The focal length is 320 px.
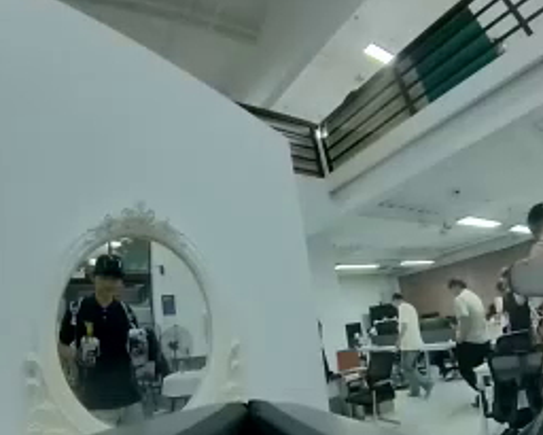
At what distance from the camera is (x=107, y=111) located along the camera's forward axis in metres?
1.05

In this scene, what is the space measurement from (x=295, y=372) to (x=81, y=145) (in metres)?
1.10

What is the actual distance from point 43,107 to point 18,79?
0.16 metres

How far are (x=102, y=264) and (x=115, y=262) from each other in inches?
1.62

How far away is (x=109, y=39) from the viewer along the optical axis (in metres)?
1.17

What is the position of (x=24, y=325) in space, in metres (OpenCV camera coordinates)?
(-0.678, 0.289, 0.708)

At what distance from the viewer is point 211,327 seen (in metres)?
1.02

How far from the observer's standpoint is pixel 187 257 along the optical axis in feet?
3.35

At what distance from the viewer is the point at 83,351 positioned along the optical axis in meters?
0.80

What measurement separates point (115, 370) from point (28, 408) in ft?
0.89

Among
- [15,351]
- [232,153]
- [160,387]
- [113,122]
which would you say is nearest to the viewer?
[15,351]

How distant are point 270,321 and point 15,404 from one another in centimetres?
85.0

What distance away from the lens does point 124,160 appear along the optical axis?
1028 mm

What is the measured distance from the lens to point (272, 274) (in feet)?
3.93

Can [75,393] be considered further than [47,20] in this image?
No

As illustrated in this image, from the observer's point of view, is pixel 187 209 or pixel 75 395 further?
pixel 187 209

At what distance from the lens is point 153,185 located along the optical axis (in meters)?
1.06

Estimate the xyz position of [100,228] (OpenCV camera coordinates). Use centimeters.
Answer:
(-52.1, 2.6, 90.3)

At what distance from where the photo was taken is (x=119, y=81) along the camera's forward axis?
1.12m

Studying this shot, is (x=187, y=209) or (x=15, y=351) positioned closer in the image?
(x=15, y=351)

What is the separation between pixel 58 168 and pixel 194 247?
0.51m

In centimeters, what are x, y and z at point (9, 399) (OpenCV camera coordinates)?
(-69.6, 47.8, 61.6)

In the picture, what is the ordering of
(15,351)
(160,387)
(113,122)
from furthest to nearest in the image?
(113,122)
(160,387)
(15,351)
